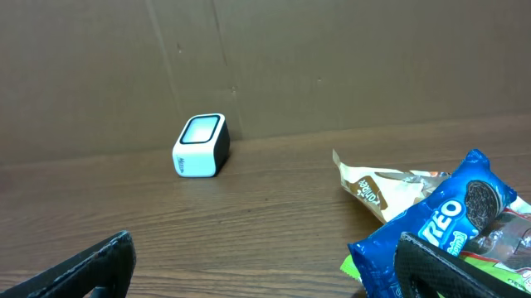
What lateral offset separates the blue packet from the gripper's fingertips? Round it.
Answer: Right by 0.16 m
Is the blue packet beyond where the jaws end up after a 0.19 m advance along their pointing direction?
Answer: Nope
